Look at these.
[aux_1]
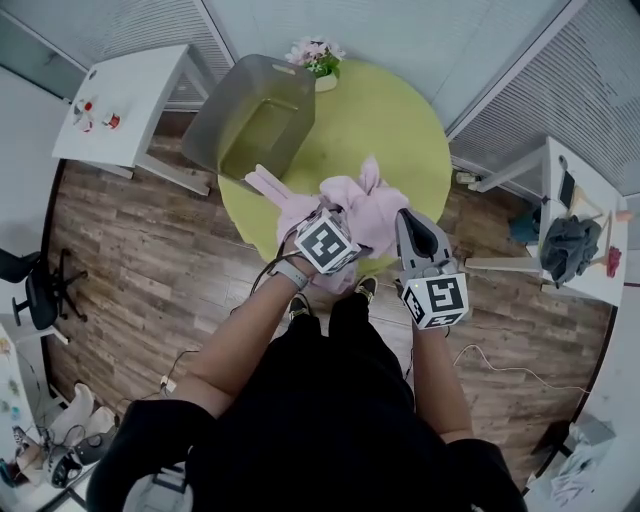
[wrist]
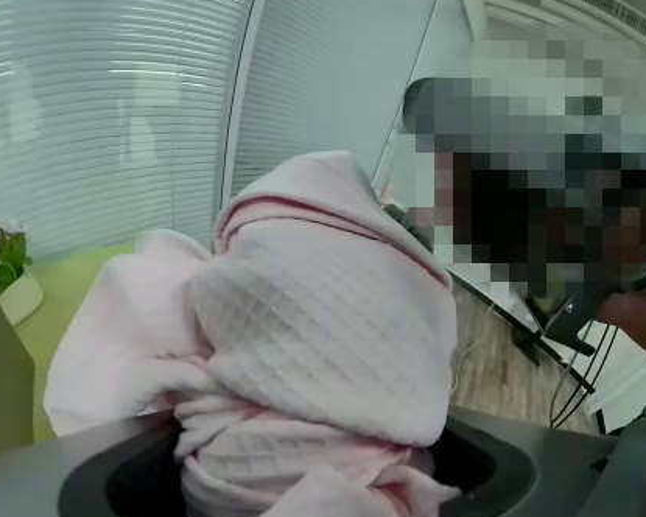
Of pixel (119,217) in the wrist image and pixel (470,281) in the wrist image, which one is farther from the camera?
pixel (470,281) in the wrist image
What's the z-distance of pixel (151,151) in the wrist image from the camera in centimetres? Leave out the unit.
51.5
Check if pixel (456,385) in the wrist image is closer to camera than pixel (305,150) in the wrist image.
No
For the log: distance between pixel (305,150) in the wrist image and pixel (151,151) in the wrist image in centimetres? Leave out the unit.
59.5
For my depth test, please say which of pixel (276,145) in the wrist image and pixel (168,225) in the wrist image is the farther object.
pixel (276,145) in the wrist image
